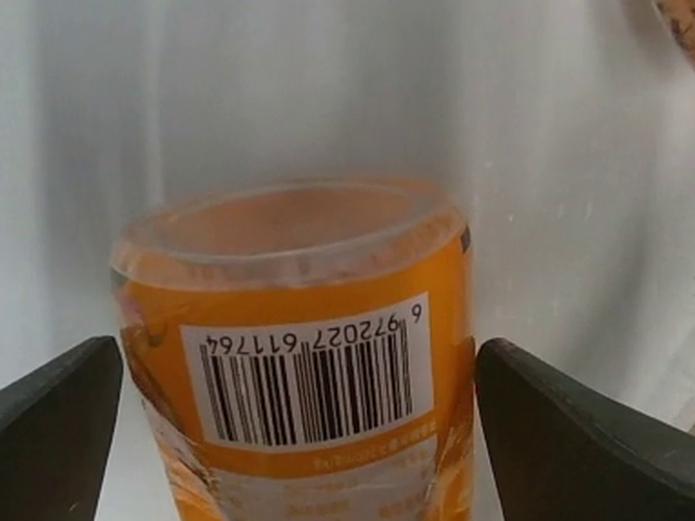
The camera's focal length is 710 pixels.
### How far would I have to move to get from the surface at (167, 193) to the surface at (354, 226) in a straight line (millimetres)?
50 millimetres

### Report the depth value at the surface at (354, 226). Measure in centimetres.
12.7 centimetres

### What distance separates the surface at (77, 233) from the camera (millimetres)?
156 millimetres

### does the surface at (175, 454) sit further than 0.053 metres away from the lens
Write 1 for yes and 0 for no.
1

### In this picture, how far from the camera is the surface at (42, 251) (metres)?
0.157 metres

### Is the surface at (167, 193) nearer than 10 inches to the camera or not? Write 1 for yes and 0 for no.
1

